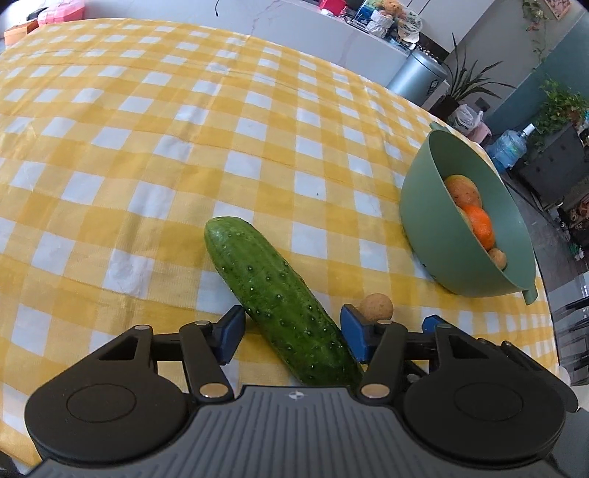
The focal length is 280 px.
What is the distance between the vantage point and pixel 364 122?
34.4 cm

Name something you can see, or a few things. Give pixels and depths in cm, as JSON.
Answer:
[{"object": "green cucumber", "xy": [280, 298], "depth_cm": 14.2}, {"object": "bowl", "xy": [472, 263], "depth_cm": 18.6}, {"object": "yellow checked tablecloth", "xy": [147, 147], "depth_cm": 19.4}]

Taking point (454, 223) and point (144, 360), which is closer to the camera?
point (144, 360)

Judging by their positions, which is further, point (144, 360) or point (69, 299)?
point (69, 299)

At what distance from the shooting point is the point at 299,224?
216 millimetres

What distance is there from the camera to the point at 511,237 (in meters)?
0.27

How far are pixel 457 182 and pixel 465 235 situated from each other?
129mm

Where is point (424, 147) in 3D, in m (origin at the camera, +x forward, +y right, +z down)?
(0.218, 0.116, -0.088)

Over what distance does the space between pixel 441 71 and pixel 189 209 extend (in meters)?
1.63

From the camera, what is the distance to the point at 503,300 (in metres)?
0.30

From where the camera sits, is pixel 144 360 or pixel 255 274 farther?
pixel 255 274

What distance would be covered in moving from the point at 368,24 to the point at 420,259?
5.773 ft

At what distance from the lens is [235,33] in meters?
0.36

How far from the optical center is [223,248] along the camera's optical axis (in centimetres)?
15.5

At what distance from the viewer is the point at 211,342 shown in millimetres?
91

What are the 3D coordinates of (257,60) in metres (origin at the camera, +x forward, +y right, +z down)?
(0.325, -0.055, -0.264)

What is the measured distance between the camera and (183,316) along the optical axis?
0.496 ft

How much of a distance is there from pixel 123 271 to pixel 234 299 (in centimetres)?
7.4
